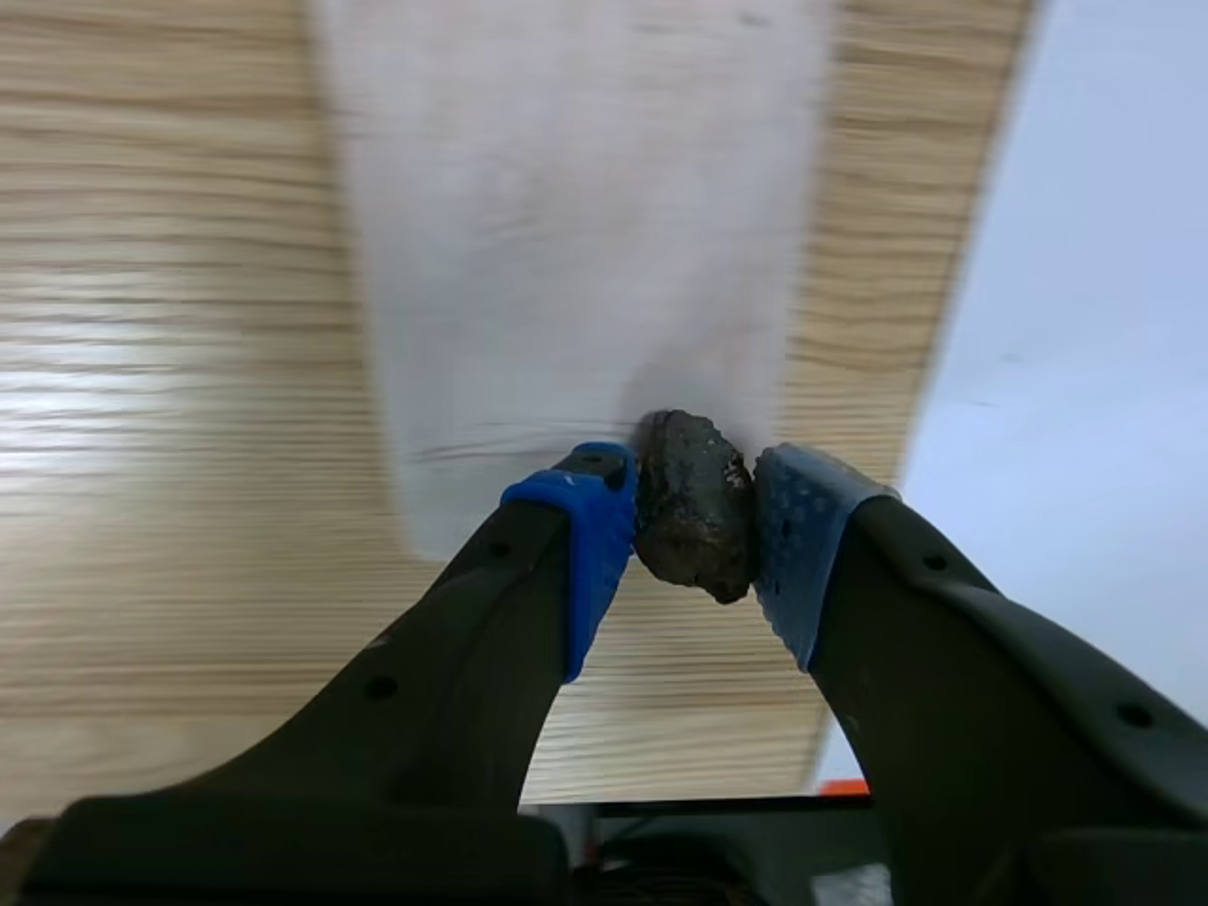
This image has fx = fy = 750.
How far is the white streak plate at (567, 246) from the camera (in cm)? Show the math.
Actual size ~ 6.6 cm
Opposite edges: (359, 279), (795, 279)
Size in pixels = 795 - 359 = 436 px
Depth = focal length * actual size / size in pixels = 750 * 6.6 / 436 = 11.4 cm
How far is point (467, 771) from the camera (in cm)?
8.1
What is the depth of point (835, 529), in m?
0.109
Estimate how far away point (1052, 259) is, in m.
0.118
